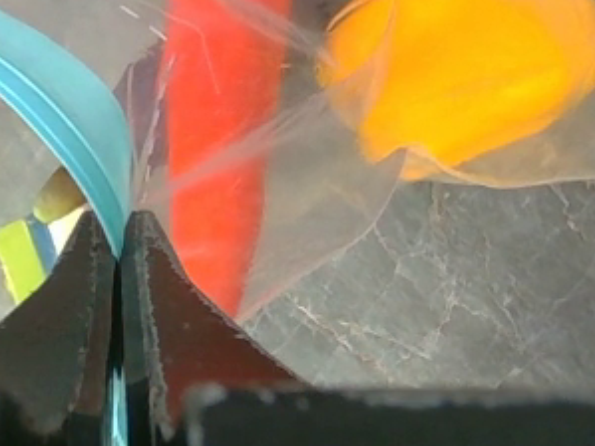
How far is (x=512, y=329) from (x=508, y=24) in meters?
0.115

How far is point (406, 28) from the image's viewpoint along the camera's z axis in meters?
0.286

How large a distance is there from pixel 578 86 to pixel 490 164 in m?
0.040

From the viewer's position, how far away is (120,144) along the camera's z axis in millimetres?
137

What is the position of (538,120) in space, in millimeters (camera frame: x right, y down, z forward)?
(81, -36, 315)

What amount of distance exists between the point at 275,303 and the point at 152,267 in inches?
10.05

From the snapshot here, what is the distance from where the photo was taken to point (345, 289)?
0.358 m

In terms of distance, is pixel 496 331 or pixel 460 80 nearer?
pixel 460 80

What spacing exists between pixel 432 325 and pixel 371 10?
0.426 feet

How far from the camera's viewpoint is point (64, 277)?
107 millimetres

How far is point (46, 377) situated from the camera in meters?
0.077

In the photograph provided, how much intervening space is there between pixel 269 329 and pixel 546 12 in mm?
162

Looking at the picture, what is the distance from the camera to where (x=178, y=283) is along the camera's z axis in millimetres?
108

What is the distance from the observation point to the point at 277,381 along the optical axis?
0.081 meters

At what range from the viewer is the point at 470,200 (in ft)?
1.122

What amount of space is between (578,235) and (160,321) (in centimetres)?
26.6

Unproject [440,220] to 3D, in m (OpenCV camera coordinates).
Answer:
(0.052, -0.002, 0.346)

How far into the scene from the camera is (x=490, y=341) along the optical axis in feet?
1.137

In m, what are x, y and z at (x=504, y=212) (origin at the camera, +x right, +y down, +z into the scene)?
(0.074, -0.005, 0.340)
